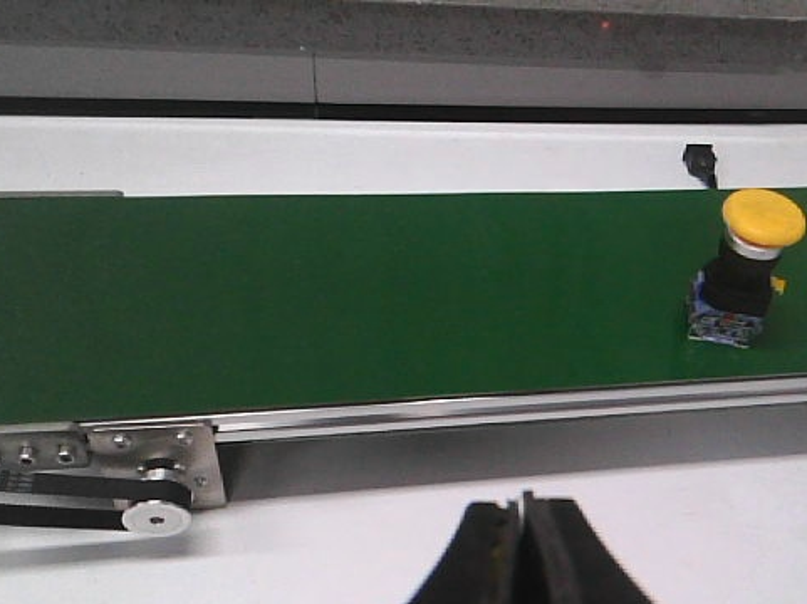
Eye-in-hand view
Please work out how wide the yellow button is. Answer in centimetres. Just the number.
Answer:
3.7
